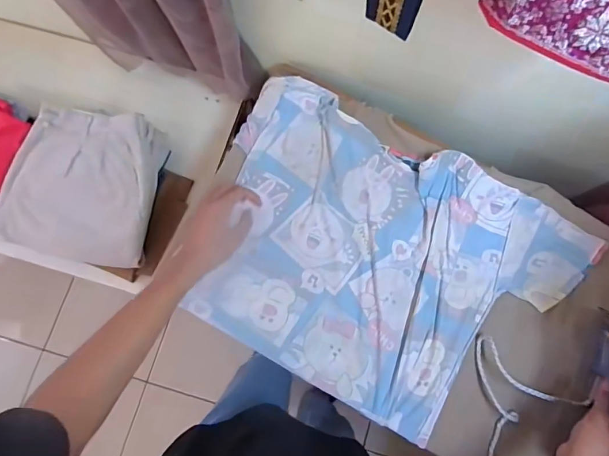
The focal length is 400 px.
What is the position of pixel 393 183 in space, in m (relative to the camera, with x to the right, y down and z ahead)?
(0.156, -0.077, 0.698)

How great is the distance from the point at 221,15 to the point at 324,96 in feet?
0.70

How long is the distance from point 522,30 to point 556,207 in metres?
0.42

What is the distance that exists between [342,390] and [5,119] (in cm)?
79.8

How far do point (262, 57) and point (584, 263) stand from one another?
0.68 metres

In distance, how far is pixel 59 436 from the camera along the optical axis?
0.34 m

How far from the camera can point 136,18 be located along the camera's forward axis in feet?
2.38

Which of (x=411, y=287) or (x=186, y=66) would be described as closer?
(x=411, y=287)

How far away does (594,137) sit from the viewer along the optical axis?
0.78 metres

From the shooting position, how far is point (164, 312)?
50.7 centimetres

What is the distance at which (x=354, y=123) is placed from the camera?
2.345ft

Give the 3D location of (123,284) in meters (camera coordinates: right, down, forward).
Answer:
(-0.345, 0.110, 0.797)

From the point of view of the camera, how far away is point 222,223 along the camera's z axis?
567 millimetres

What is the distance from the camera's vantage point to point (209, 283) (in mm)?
693

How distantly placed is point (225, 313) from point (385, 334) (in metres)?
0.26

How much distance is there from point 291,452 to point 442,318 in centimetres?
30.7

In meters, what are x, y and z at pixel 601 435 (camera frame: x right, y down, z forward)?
(0.363, 0.253, 0.464)

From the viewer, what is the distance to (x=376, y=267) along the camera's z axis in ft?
2.18

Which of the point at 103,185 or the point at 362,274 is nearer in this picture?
the point at 362,274

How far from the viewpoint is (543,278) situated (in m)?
0.64
